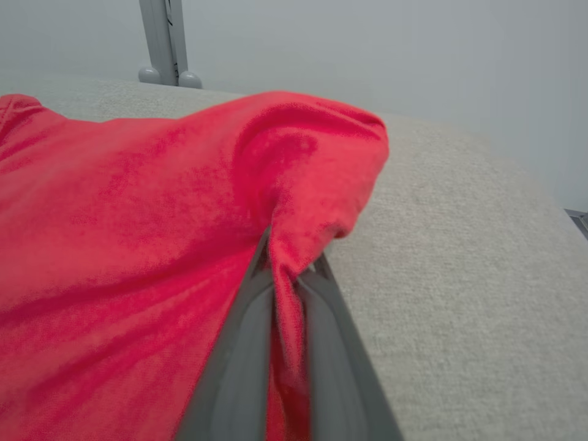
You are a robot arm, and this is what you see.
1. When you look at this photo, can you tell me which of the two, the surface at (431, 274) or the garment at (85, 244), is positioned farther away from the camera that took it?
the surface at (431, 274)
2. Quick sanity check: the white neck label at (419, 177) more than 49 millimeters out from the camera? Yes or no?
not in the image
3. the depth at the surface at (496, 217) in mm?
approximately 209 millimeters
